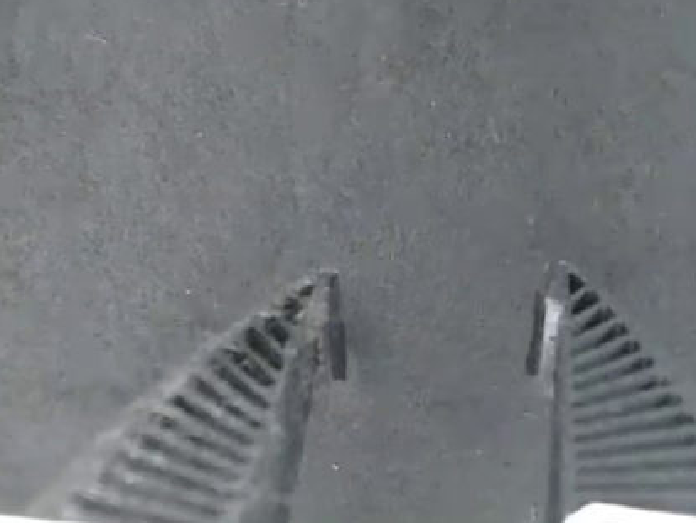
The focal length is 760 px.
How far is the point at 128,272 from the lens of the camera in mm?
181

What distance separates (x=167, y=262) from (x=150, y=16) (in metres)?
0.056

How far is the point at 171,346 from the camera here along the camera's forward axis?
184 millimetres

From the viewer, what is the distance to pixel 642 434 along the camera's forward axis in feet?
0.329

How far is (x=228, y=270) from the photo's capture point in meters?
0.182

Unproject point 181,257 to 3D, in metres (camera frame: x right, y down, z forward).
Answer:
(-0.039, -0.001, 0.181)

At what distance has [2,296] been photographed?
0.181m

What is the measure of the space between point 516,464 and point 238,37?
0.123m

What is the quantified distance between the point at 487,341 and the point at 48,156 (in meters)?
0.111

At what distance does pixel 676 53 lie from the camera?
17.6 cm

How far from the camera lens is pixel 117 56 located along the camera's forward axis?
0.171 m

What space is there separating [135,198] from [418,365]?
77 millimetres

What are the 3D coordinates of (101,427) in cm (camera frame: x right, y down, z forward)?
(-5.7, 3.8, 18.8)

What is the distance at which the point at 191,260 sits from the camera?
0.593 feet

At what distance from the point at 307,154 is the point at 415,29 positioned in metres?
0.038

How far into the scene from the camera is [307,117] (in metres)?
0.176

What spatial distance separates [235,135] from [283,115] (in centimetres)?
1.2

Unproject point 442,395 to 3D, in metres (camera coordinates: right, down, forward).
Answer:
(0.023, 0.033, 0.190)

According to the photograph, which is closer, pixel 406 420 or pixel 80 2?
pixel 80 2
